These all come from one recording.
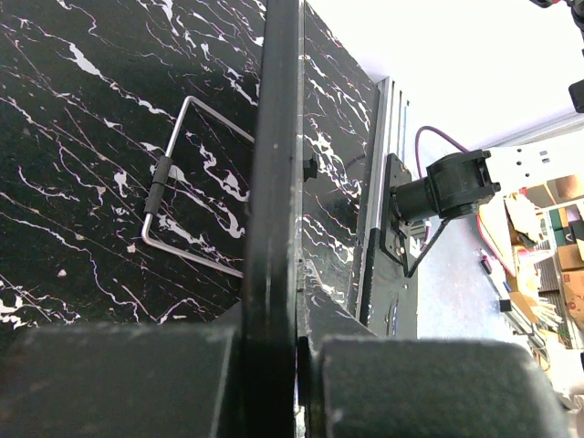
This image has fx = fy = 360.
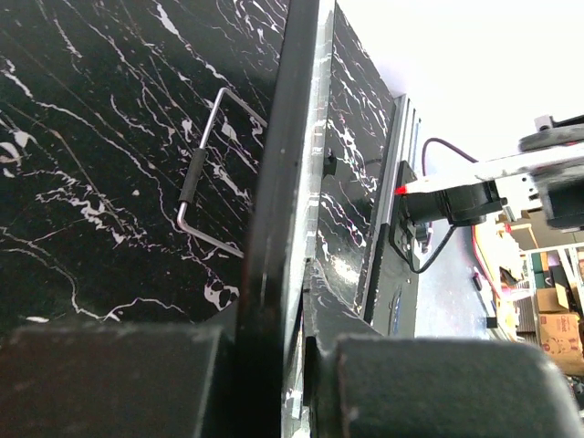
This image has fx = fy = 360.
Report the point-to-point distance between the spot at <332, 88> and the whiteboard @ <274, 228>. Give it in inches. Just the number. 20.2
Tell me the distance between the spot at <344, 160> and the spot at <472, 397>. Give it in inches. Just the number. 19.5
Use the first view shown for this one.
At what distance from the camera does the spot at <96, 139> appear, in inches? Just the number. 10.7
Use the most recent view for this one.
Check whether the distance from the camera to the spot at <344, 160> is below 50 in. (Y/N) Y.
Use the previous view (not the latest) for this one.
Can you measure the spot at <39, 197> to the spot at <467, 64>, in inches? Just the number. 29.6
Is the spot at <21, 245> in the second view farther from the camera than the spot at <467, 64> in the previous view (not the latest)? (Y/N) N.
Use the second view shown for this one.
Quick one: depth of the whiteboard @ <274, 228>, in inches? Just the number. 2.6
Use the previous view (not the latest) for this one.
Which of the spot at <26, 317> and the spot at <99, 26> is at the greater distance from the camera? spot at <99, 26>
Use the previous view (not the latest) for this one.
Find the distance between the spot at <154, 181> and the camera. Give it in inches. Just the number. 11.6
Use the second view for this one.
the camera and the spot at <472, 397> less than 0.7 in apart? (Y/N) N.
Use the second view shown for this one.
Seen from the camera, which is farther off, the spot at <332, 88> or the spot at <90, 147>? spot at <332, 88>
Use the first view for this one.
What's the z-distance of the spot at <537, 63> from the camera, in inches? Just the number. 26.8
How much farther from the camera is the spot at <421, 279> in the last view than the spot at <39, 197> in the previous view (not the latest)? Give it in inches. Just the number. 15.1
